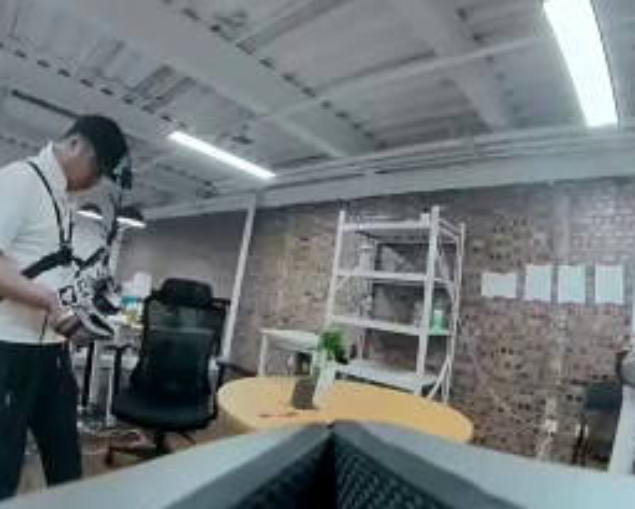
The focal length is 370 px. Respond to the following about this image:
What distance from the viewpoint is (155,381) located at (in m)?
2.229

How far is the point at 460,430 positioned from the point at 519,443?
2.169 metres

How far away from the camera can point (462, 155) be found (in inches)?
132.73

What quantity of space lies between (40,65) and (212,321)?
3598 millimetres

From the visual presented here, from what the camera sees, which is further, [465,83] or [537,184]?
[537,184]

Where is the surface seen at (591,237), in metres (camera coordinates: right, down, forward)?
(2.348, -0.118, 2.764)

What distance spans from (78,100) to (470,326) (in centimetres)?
502.2

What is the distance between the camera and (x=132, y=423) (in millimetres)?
1767

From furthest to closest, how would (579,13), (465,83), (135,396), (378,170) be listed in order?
1. (378,170)
2. (465,83)
3. (135,396)
4. (579,13)

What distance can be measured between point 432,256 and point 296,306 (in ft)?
7.700

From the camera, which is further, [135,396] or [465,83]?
[465,83]

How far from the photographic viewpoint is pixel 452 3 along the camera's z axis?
6.773 ft

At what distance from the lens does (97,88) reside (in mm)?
3877

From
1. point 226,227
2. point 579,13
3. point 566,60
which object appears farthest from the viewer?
point 226,227

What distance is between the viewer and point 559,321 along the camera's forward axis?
2.842m

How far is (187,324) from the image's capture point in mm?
2377

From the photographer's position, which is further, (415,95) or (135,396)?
(415,95)

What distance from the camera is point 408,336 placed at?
3814mm

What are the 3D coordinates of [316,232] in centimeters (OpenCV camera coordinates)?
(-1.8, -29.7, 495.4)

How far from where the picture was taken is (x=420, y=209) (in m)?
3.972

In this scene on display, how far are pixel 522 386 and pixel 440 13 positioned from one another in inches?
118.05

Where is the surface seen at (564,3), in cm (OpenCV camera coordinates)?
(104.5, -105.5, 120.2)

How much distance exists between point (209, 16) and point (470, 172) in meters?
2.834
